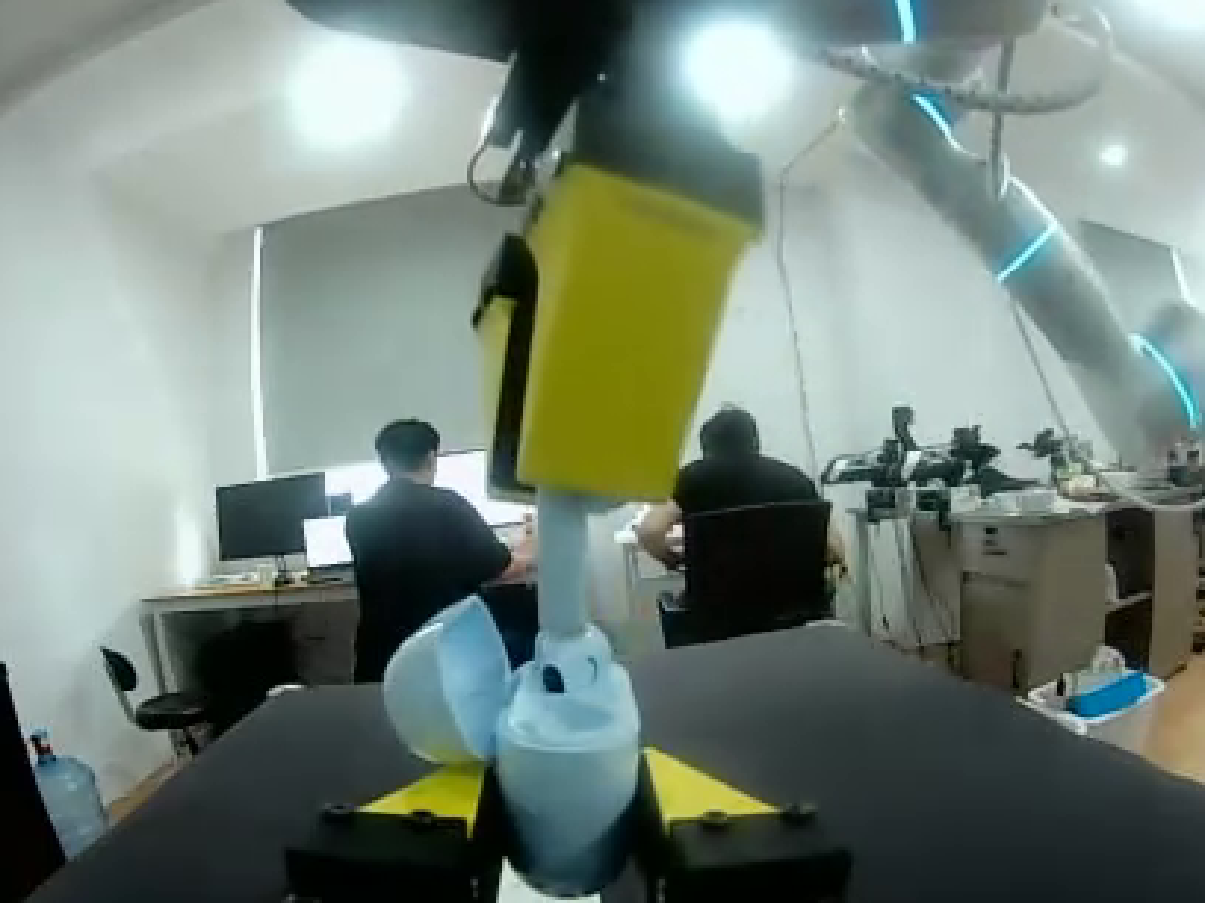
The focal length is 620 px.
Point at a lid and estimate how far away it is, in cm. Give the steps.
Location: (453, 680)
Edge pixels: (420, 627), (486, 759)
Apparent size = √((486 − 420)² + (759 − 627)²) = 148 px
True size ≈ 2.6 cm
Distance = focal length × true size ÷ apparent size = 620 × 2.6 ÷ 148 = 10.9 cm
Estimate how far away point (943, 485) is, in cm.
177.0
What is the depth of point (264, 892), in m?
0.26
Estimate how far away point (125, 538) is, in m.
1.98
